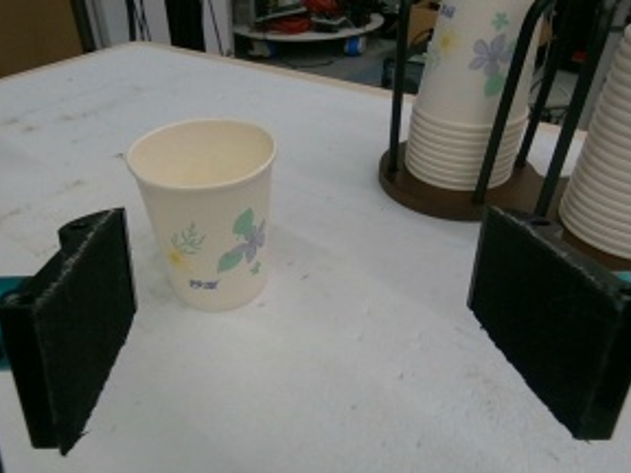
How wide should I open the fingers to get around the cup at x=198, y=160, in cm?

5.5

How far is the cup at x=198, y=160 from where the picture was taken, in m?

0.255

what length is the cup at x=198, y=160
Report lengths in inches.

3.8

